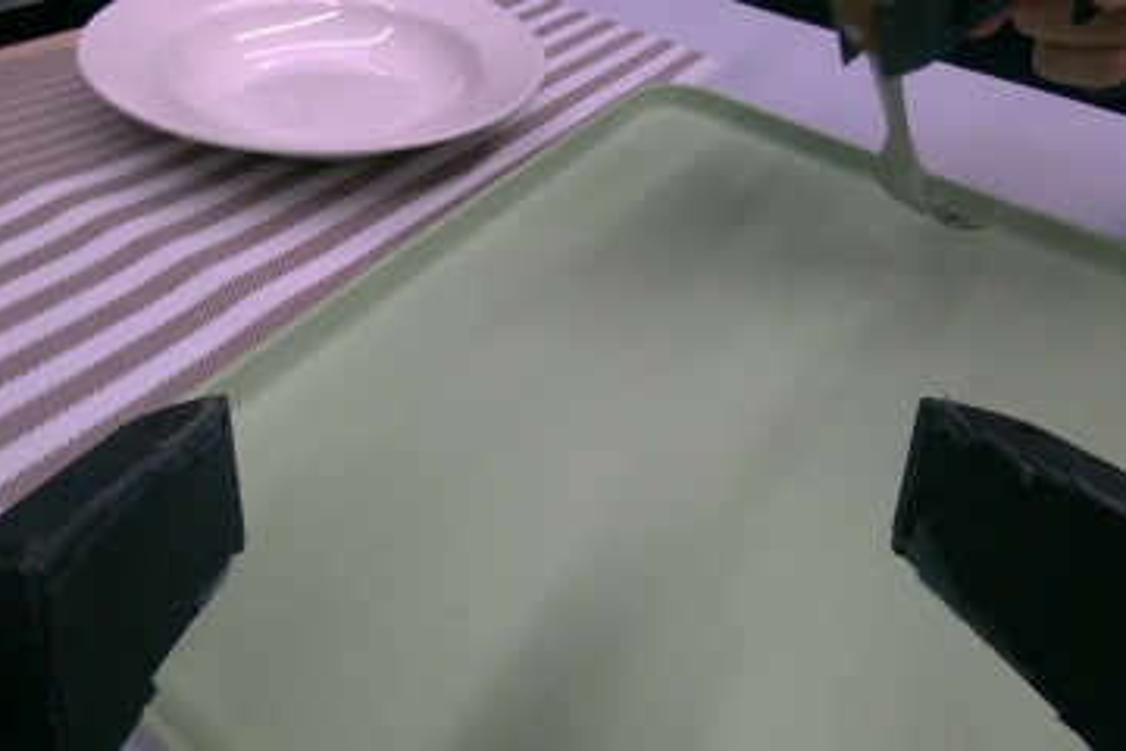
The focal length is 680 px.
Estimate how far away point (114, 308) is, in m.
0.236
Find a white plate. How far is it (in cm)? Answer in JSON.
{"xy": [329, 79], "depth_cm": 35.3}
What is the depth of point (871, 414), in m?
0.236
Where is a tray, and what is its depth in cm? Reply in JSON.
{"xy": [573, 430], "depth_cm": 21.8}
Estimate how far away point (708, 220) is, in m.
0.307
